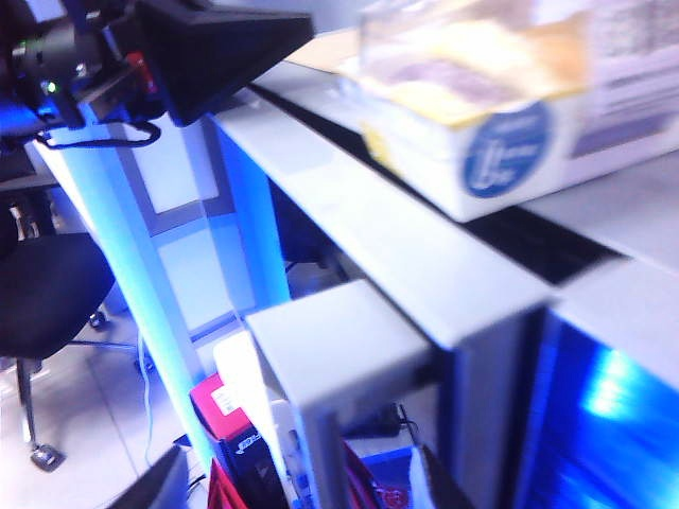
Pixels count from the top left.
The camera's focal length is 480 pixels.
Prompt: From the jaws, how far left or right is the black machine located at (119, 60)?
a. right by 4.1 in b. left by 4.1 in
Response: b

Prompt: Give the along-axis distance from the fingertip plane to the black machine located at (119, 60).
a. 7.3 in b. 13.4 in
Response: a

